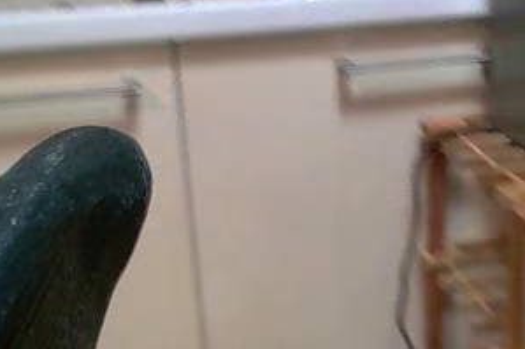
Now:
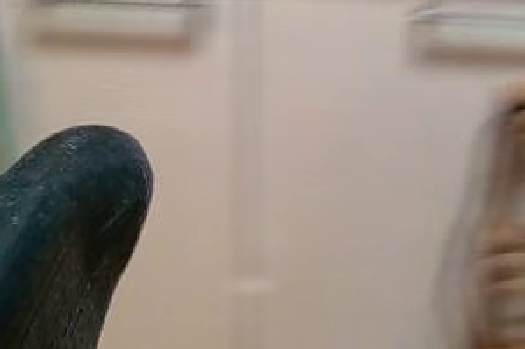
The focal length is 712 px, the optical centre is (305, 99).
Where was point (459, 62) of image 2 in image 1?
[373, 108]
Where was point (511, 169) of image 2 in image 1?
[433, 198]
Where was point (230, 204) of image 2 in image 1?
[178, 279]
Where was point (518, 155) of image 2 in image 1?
[438, 184]
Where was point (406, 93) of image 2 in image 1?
[331, 144]
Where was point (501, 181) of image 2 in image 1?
[427, 210]
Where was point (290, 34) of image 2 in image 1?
[217, 105]
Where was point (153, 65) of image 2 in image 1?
hidden
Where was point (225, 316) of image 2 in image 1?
out of view
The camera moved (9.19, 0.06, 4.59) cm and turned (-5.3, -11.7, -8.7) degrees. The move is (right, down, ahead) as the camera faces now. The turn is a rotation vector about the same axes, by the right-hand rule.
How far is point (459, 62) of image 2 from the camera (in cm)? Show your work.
In image 1: (373, 108)
Lens distortion: small
With the camera's turn undone = (373, 108) rotated by (5.3, 11.7, 8.7) degrees = (528, 63)
Disparity in x = 528 - 459 = 69 px
Pixels from centre = 528 - 305 = 223 px
Depth = (focal length · move right - pixels from centre · move ahead) / disparity = (712 · 9.19 - 223 · 4.59) / 69 = (6543.28 - 1023.57) / 69 = 5519.71 / 69 = 80.0 cm
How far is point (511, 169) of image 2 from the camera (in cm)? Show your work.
In image 1: (433, 198)
Lens distortion: small
With the camera's turn undone = (433, 198) rotated by (5.3, 11.7, 8.7) degrees = (576, 166)
Disparity in x = 576 - 511 = 65 px
Pixels from centre = 576 - 305 = 271 px
Depth = (focal length · move right - pixels from centre · move ahead) / disparity = (712 · 9.19 - 271 · 4.59) / 65 = (6543.28 - 1243.89) / 65 = 5299.39 / 65 = 81.5 cm
